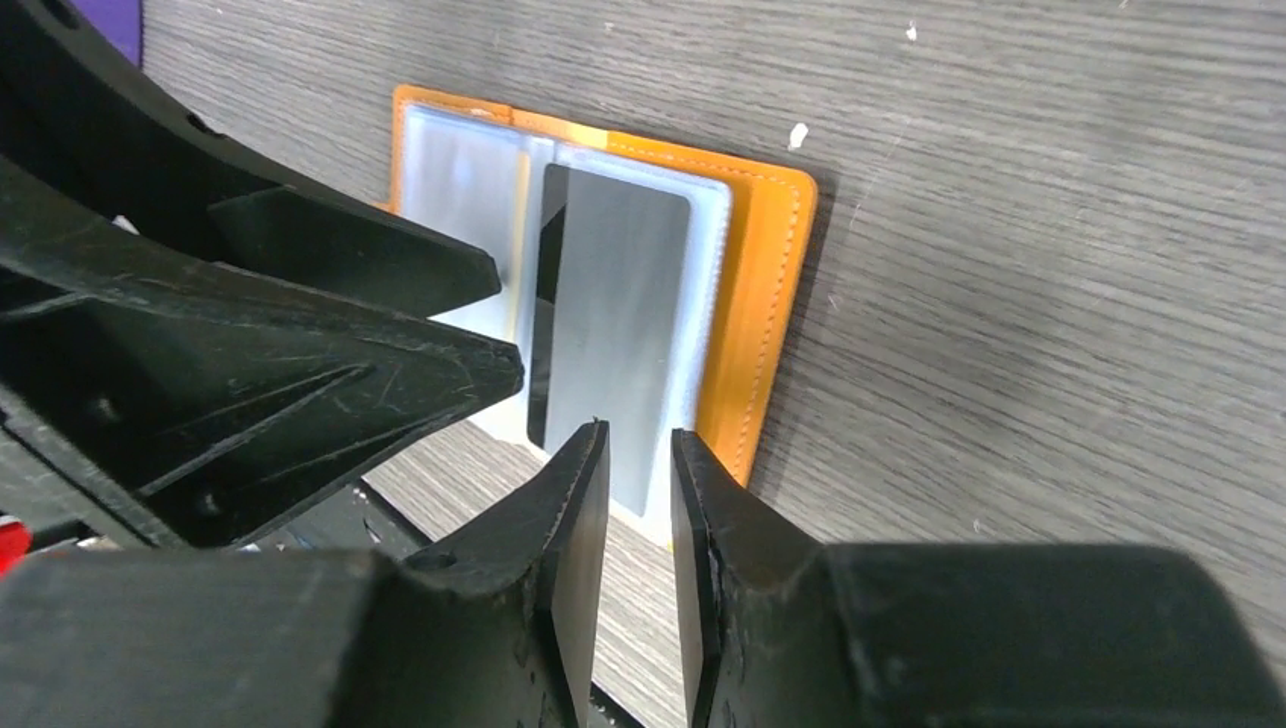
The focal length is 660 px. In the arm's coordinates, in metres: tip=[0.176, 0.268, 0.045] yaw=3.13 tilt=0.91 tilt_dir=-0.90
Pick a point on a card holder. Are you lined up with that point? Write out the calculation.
Card holder: pixel (774, 190)
Going straight down, the gripper lands at: (713, 408)
Gap right in the image ~ 0.018 m
Gap up in the image ~ 0.055 m
Image right, in the arm's axes = (cos(yaw), sin(yaw)) = (cos(3.13), sin(3.13)) = (-1.000, 0.012)
Image up, in the arm's axes = (-sin(yaw), cos(yaw)) = (-0.012, -1.000)
Move = gap right * image right + gap up * image up = 0.018 * (-1.000, 0.012) + 0.055 * (-0.012, -1.000) = (-0.019, -0.055) m
Goal = tip + move = (0.176, 0.268) + (-0.019, -0.055) = (0.157, 0.213) m
Length of the move = sqrt((-0.019)**2 + (-0.055)**2) = 0.058 m
Lined up (within 0.02 m)? 0.058 >= 0.02, so no
